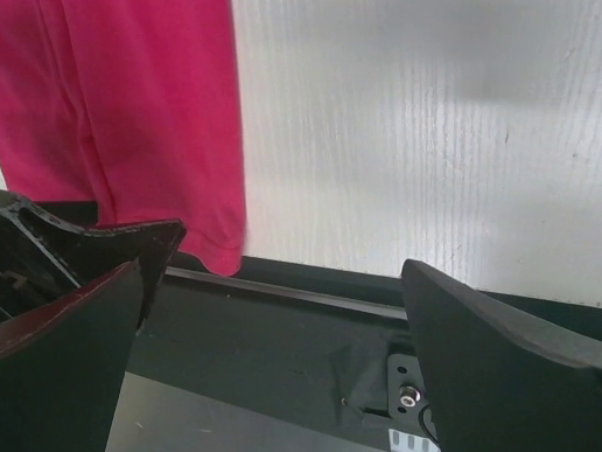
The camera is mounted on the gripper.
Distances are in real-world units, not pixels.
how far apart the spot at (84, 262) and the spot at (378, 421)
Answer in a sentence.
The spot at (378, 421) lies at a distance from the spot at (84, 262) of about 23.7 cm.
If I drew a straight line from the spot at (114, 46) to the spot at (345, 136), how long would it be? Answer in a sentence.
A straight line from the spot at (114, 46) to the spot at (345, 136) would be 14.1 cm long.
The spot at (110, 9) or the spot at (48, 150): which one is farther away from the camera? Answer in a sentence.
Comparing how far the spot at (110, 9) and the spot at (48, 150) are from the camera, the farther is the spot at (48, 150).
For the spot at (84, 262) and the spot at (378, 421), whose distance to the camera is larger? Answer in a sentence.
Comparing how far the spot at (84, 262) and the spot at (378, 421) are from the camera, the farther is the spot at (378, 421).
How far does the camera sit from the spot at (345, 136)? Answer in a sentence.
The distance between the lens and the spot at (345, 136) is 23.7 cm.
Roughly how far is the spot at (48, 150) from the spot at (110, 9) in the actual scene? Answer in a sentence.
Measured point to point, the spot at (48, 150) and the spot at (110, 9) are 12.3 cm apart.
